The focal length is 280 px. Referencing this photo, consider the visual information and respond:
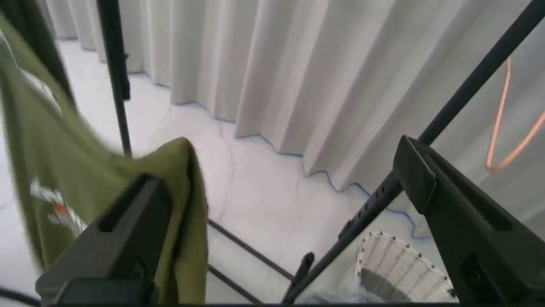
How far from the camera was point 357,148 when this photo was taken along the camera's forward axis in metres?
1.20

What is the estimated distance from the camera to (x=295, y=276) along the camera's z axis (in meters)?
1.01

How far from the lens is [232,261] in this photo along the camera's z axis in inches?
39.67

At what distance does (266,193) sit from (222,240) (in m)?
0.30

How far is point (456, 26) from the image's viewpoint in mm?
822

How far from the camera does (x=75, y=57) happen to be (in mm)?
1596

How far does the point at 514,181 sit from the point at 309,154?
2.596 ft

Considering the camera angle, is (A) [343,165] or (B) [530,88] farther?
(A) [343,165]

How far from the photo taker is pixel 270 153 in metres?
1.44

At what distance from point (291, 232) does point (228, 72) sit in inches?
31.44

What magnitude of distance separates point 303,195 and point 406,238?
0.52 metres

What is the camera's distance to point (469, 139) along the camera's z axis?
3.303 ft

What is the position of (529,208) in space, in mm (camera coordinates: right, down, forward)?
(953, 199, 987)

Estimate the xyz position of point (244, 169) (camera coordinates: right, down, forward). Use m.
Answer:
(-0.119, 0.073, 1.329)

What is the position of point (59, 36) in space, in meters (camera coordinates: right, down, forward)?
(-1.299, -0.728, 1.677)

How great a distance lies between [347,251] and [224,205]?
0.55 m

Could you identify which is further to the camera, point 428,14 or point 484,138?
point 484,138

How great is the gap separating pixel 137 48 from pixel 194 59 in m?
0.41

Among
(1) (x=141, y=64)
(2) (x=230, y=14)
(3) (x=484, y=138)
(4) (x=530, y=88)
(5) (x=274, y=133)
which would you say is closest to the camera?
(4) (x=530, y=88)

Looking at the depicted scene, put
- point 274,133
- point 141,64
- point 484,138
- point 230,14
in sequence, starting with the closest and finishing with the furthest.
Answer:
point 484,138
point 230,14
point 274,133
point 141,64

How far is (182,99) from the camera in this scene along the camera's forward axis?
153.0cm

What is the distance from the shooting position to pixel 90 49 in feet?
5.46

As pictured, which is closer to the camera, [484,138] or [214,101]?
[484,138]
